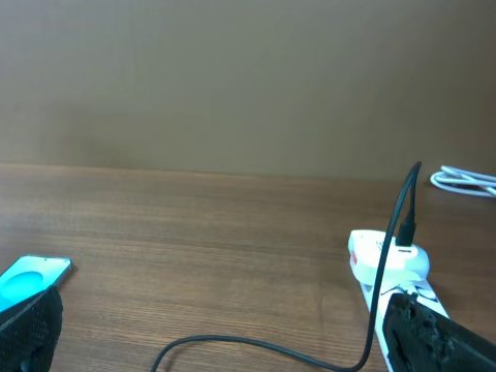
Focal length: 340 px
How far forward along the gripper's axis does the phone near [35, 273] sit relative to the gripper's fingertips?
223 mm along the approach axis.

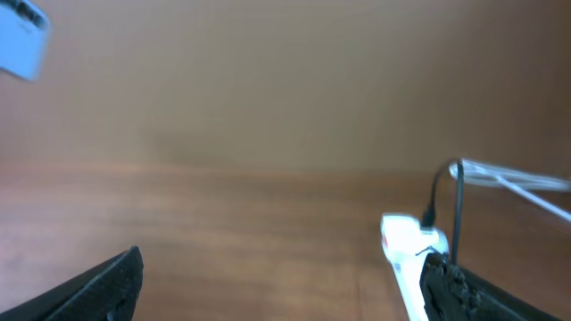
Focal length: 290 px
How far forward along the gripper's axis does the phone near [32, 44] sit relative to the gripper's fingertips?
258 mm along the approach axis.

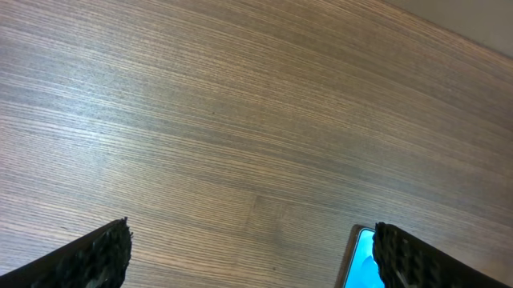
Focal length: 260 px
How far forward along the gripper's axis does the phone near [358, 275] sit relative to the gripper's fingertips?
142 mm along the approach axis.

